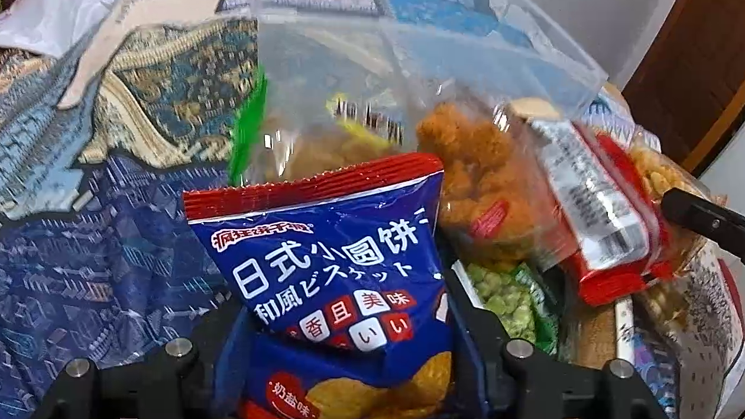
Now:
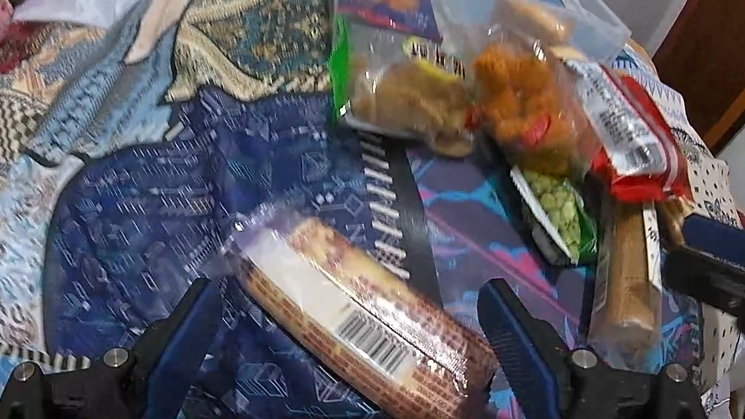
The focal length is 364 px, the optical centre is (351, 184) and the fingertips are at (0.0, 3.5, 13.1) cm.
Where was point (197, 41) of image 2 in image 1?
[117, 93]
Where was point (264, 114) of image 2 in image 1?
[172, 187]
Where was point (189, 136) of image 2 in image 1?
[96, 207]
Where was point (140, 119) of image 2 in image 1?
[53, 181]
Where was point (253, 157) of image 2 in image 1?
[153, 241]
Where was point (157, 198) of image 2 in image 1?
[60, 278]
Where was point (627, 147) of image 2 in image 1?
[602, 231]
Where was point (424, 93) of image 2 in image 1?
[349, 162]
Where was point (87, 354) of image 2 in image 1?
out of view
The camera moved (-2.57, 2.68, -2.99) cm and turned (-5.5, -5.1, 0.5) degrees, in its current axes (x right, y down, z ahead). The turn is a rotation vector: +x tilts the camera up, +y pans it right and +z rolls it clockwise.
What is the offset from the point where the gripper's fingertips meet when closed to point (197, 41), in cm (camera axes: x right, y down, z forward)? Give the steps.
In image 1: (117, 93)
Lens distortion: too large to triangulate
Depth by eye ≈ 24.2 cm
Right of the camera ≈ -11.7 cm
Down from the camera ≈ -10.8 cm
From the fingertips = (right, down, depth) - fingertips = (-11.7, -10.8, 24.2) - (0.0, 3.5, 13.1) = (-11.7, -14.3, 11.1) cm
Between the fingers? no
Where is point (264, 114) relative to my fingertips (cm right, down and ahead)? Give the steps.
In image 1: (172, 187)
Lens distortion: too large to triangulate
Depth by eye ≈ 21.3 cm
Right of the camera ≈ -5.3 cm
Down from the camera ≈ -4.2 cm
From the fingertips = (right, down, depth) - fingertips = (-5.3, -4.2, 21.3) - (0.0, 3.5, 13.1) = (-5.3, -7.7, 8.2) cm
Between the fingers? no
